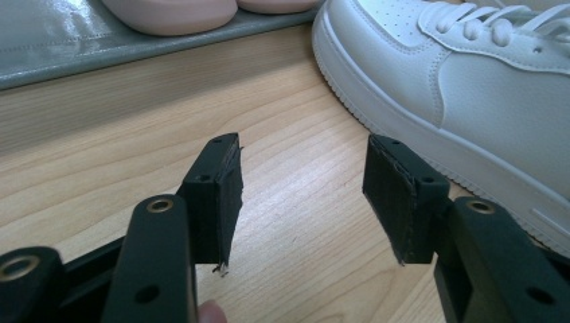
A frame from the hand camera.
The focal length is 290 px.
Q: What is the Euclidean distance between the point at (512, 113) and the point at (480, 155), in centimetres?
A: 2.9 centimetres
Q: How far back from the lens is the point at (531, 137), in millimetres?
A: Approximately 162 millimetres.
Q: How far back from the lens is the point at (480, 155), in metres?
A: The depth is 0.180 metres.
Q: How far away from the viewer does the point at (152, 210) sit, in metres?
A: 0.073 metres from the camera.
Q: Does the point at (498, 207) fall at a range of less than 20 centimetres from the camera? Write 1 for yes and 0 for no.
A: 1
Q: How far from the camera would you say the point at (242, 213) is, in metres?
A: Approximately 0.156 metres.
